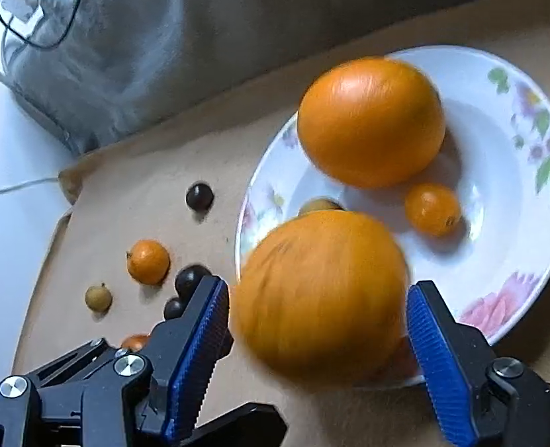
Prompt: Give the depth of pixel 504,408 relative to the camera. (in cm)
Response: Depth: 6.6 cm.

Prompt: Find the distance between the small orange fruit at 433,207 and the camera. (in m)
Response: It's roughly 0.173 m from the lens.

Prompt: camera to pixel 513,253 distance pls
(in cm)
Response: Roughly 14.0 cm from the viewpoint.

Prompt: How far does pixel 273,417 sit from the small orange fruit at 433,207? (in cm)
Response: I get 11.5 cm.

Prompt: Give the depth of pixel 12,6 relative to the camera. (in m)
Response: I'd estimate 0.332 m.

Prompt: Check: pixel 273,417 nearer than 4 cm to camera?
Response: No.

